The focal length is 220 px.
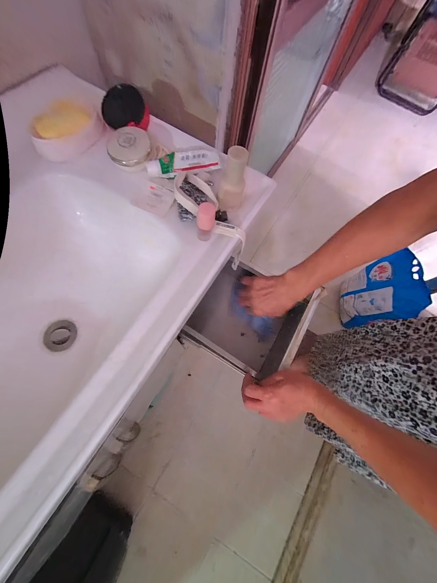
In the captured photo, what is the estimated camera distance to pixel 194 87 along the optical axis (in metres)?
0.389

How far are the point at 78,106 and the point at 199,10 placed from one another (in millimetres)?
241

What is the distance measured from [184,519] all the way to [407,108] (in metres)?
2.613

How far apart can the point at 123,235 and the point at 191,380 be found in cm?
78.3

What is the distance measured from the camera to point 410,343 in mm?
467

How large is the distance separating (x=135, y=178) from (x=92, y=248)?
15.7cm

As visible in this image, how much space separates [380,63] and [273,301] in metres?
2.261

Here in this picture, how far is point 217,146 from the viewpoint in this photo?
464 mm

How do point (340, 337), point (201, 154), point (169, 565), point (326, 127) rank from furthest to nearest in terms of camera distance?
point (326, 127), point (169, 565), point (340, 337), point (201, 154)

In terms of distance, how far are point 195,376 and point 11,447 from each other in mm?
744

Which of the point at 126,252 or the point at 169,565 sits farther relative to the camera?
the point at 169,565

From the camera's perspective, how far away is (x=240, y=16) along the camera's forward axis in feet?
1.023

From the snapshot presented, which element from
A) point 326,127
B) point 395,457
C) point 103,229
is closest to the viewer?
point 395,457

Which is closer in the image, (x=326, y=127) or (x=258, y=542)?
(x=258, y=542)

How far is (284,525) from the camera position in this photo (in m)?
0.828

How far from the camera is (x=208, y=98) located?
39.4 centimetres

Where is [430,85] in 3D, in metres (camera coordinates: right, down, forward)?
(1.299, -1.260, 1.333)

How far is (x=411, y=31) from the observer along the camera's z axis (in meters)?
1.324

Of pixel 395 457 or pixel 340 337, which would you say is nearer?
pixel 395 457

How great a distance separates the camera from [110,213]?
0.400 metres

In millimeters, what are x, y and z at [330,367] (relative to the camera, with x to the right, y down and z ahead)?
(330, 223, 640)

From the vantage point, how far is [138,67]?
42.5cm

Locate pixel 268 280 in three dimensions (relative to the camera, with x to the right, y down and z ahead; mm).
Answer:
(95, -20, 415)
